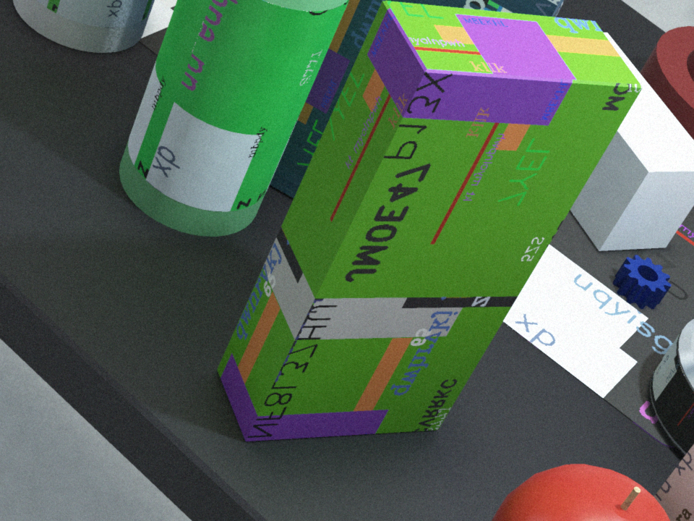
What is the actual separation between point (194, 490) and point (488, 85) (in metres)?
0.20

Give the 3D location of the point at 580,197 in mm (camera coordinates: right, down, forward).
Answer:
(117, -31, 791)

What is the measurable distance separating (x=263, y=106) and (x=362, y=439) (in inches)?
5.52

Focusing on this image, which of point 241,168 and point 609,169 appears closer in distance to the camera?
point 241,168

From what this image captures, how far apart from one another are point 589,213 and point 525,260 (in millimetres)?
210

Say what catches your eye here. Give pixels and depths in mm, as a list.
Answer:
- gear [642,282]: 754 mm

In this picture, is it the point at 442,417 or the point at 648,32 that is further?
the point at 648,32

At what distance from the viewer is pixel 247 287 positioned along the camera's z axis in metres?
0.67

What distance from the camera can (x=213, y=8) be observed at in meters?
0.62

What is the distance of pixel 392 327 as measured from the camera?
585 mm

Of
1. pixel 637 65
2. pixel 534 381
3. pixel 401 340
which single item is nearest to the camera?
pixel 401 340

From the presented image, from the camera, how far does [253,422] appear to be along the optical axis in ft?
1.96

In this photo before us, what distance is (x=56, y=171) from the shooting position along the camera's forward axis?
0.68 metres

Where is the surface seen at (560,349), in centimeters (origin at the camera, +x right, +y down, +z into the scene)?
(9.7, 4.0, 71.5)

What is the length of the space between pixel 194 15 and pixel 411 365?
0.16 metres

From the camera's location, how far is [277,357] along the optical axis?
0.58m

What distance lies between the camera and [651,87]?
0.85m

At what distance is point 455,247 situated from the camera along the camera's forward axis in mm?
563
